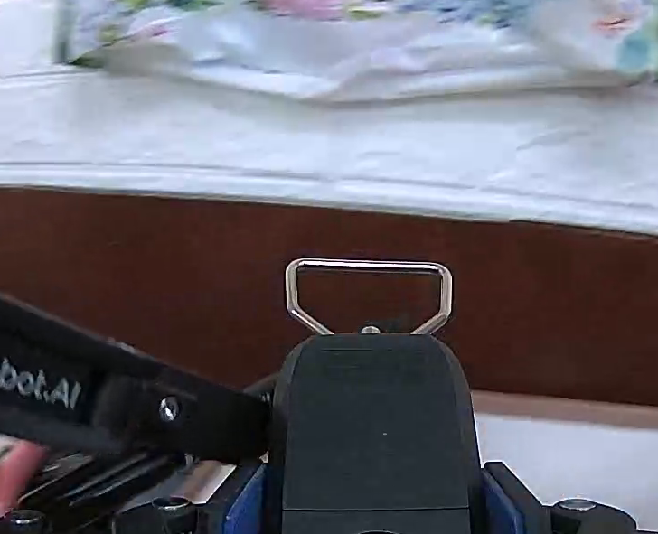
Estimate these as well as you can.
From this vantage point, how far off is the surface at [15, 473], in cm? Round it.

Maybe 43 cm.

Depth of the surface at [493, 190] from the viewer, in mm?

About 448 mm from the camera.

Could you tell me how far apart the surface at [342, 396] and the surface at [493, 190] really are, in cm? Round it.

That's roughly 34 cm.

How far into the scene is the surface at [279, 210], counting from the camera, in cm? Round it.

Maybe 46 cm.

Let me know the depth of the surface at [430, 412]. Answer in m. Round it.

The surface at [430, 412] sits about 0.13 m away.

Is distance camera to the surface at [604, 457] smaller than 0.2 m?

No.

